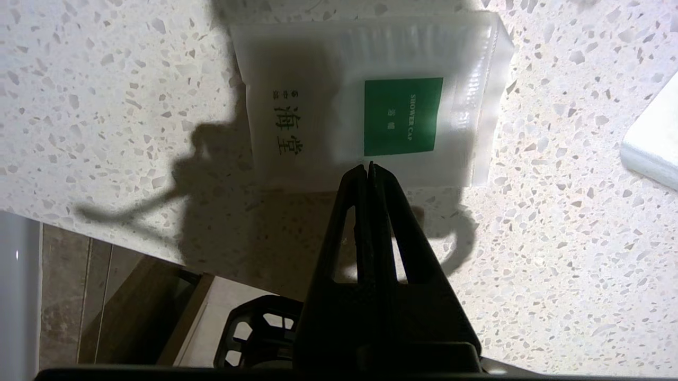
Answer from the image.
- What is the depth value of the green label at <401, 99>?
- It's roughly 130 mm from the lens.
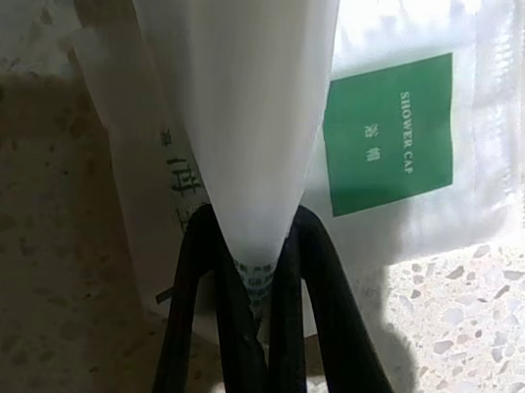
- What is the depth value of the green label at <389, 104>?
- It's roughly 137 mm from the lens.
